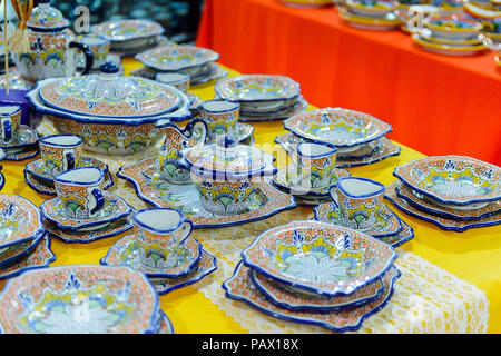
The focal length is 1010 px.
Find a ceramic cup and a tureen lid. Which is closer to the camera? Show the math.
Ceramic cup: at (160, 236), depth ≈ 162.9 cm
Tureen lid: at (110, 95), depth ≈ 211.1 cm
Comparison: 162.9 < 211.1
Closer: ceramic cup
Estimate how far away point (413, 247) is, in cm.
182.4
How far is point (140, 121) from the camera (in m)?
2.046
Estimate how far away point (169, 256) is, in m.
1.655
